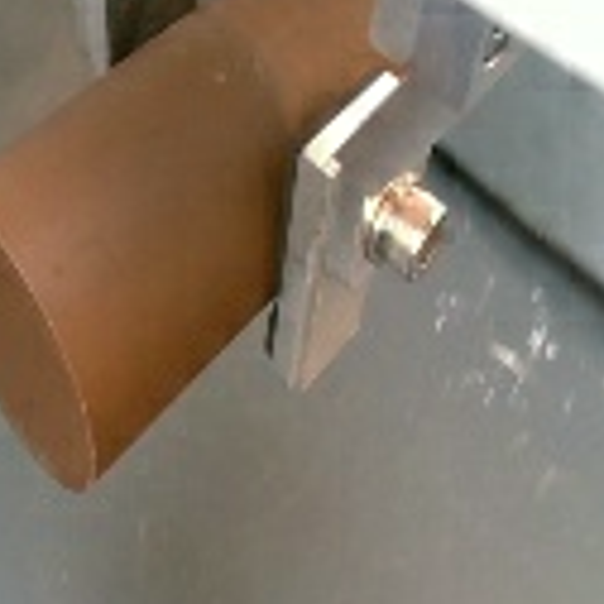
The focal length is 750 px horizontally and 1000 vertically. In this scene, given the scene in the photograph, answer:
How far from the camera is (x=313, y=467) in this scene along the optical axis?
0.247 meters

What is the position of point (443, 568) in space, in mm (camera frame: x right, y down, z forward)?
(43, 62, 236)

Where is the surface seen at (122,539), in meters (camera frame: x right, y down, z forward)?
(-0.055, 0.055, 0.222)

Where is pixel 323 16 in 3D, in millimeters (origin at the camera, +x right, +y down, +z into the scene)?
(3, -38, 142)

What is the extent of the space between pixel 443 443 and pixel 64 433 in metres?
0.170

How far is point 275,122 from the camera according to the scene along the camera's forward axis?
13.0 centimetres

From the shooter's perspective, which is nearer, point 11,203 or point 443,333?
point 11,203

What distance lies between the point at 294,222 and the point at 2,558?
142 millimetres

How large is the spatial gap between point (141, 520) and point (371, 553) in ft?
0.235

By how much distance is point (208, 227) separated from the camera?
12.0cm

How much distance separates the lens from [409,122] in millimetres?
125

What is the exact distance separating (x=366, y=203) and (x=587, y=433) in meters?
0.178

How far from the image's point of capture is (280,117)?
5.14 inches

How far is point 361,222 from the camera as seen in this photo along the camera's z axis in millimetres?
123

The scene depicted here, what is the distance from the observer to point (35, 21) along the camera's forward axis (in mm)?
295

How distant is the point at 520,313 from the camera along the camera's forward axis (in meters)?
0.295

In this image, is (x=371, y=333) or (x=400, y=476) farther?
(x=371, y=333)

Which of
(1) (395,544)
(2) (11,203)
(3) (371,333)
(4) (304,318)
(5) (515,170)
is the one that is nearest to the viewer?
(2) (11,203)

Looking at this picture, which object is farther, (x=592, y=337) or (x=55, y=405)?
(x=592, y=337)

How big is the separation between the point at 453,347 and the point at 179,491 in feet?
0.356

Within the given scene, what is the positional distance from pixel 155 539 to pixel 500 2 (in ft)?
0.577

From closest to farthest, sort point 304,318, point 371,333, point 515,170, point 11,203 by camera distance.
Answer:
point 11,203, point 304,318, point 371,333, point 515,170

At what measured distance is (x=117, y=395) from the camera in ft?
0.359
